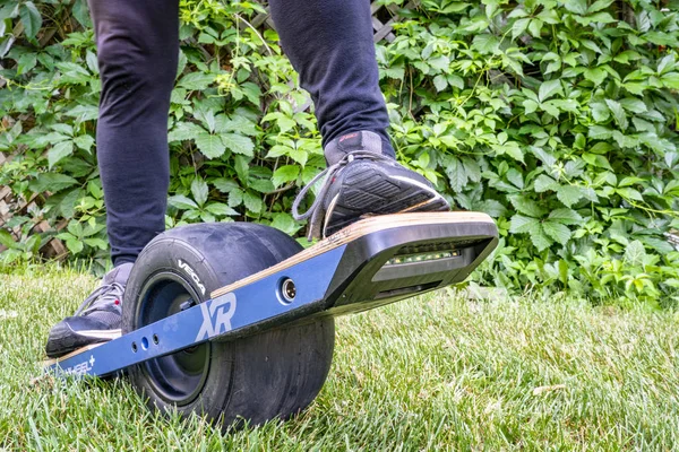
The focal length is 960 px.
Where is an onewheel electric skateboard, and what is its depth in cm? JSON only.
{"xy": [266, 307], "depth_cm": 115.4}
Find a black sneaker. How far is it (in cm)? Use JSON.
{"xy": [363, 187], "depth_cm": 111.6}
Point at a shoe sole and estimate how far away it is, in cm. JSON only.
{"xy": [378, 198], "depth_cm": 112.5}
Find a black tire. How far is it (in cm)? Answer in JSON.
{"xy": [233, 363], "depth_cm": 121.7}
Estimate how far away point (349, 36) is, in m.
1.163
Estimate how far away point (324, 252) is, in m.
1.099
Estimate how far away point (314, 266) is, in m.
1.109
